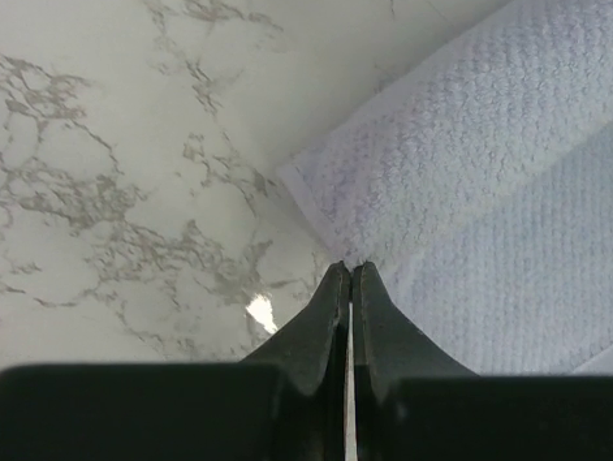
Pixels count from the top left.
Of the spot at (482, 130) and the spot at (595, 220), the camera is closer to the spot at (482, 130).
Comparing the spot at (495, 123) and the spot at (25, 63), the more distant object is the spot at (25, 63).
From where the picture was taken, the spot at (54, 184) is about 22.9 centimeters away.
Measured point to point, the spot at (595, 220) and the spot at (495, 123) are 9.5 centimeters apart.
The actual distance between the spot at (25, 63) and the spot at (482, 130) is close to 19.2 centimeters.
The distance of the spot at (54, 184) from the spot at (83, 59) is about 5.5 centimeters.
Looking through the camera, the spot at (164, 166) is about 22.8 centimeters away.
